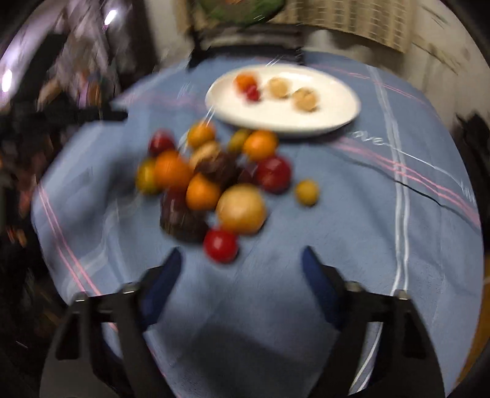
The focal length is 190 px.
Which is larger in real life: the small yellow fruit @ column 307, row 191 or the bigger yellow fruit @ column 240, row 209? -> The bigger yellow fruit.
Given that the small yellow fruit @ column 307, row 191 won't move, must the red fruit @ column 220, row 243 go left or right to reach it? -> Right.
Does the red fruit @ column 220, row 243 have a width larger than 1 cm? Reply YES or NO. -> YES.
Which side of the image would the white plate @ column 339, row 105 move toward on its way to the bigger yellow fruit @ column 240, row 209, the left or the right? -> Left.
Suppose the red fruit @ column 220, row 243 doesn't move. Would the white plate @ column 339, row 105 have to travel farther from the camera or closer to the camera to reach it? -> Closer.
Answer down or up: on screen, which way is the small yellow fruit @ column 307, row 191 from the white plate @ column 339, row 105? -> Down.
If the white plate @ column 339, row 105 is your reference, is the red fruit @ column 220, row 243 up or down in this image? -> Down.
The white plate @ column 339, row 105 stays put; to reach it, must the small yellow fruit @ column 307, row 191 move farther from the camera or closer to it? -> Farther.
